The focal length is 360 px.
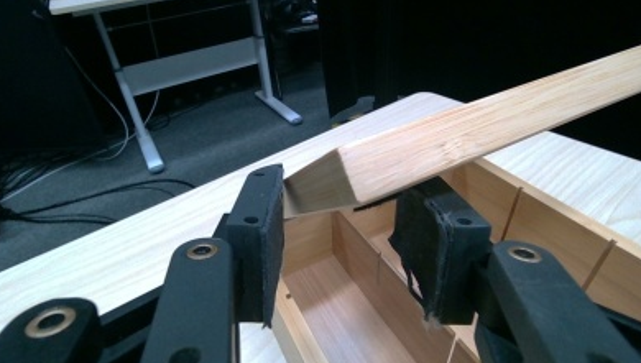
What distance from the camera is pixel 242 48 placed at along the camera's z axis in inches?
83.89

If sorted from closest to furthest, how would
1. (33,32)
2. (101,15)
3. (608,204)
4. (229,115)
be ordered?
1. (608,204)
2. (33,32)
3. (101,15)
4. (229,115)

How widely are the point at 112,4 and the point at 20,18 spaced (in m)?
0.413

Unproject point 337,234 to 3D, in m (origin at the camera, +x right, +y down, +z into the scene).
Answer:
(0.015, 0.046, 0.313)

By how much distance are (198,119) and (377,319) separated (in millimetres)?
2172

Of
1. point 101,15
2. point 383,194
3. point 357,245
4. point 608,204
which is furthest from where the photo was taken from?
point 101,15

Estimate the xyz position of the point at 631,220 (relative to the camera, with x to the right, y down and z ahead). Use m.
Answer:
(0.310, 0.039, 0.361)

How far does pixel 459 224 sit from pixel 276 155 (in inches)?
17.29

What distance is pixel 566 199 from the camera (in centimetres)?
39.0

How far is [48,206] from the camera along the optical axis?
1563mm

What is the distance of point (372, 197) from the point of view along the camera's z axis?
7.7 centimetres

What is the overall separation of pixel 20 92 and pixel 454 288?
2092mm

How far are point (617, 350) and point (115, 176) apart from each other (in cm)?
197.2

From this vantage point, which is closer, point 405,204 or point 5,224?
point 405,204

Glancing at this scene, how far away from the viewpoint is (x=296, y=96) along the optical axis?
242.3cm

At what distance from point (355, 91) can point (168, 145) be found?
106.9cm

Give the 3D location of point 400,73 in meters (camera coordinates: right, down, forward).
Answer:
(0.363, -0.495, 1.631)

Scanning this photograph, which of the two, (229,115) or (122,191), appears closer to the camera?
(122,191)

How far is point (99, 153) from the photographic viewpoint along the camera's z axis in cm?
191.9

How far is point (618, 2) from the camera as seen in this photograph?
2.713 ft

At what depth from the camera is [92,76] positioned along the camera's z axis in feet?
6.132

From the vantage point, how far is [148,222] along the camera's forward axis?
0.406 metres

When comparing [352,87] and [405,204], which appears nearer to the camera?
[405,204]
